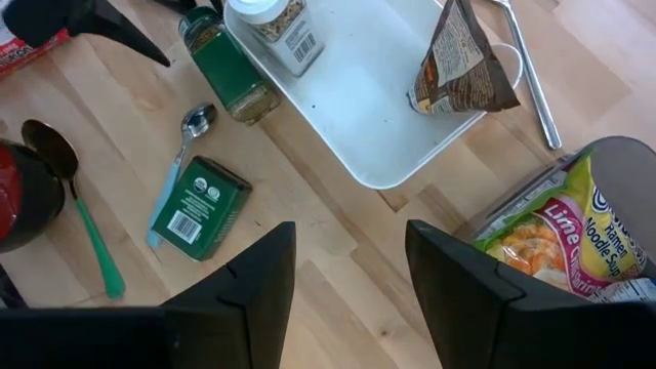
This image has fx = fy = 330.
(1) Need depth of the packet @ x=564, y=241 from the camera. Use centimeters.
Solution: 20.5
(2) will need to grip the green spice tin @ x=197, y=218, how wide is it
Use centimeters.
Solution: 6.2
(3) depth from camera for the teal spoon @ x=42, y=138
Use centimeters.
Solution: 33.7
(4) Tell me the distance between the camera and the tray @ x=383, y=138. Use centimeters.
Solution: 30.6
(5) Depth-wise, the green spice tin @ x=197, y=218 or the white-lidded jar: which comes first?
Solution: white-lidded jar
